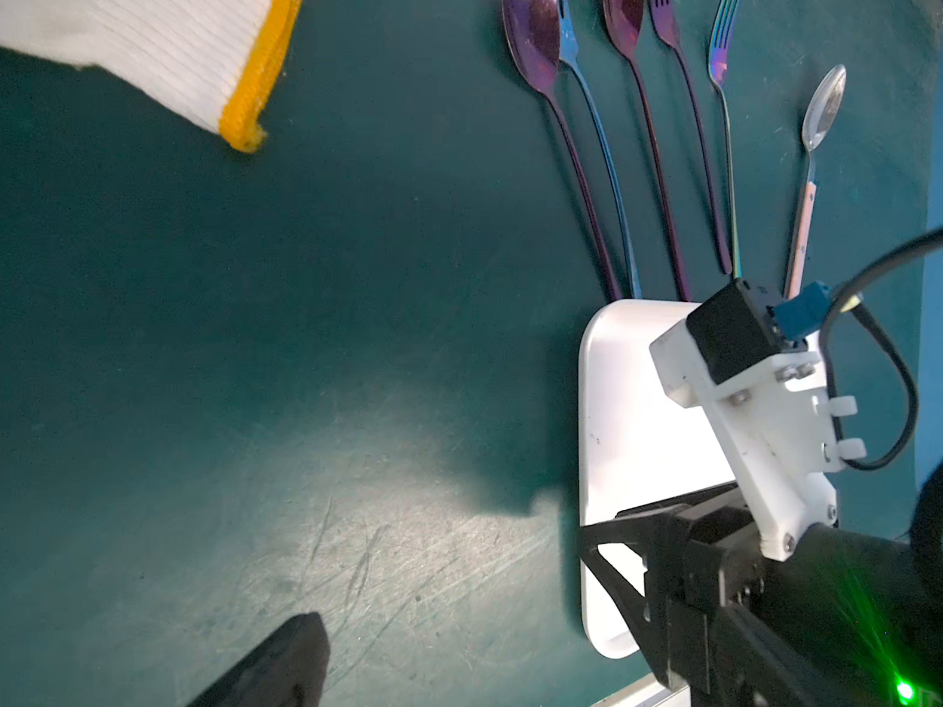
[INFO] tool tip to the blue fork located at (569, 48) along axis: 22.6 cm
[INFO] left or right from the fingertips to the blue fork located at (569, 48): right
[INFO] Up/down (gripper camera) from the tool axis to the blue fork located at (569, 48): up
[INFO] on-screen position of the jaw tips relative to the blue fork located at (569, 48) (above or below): below
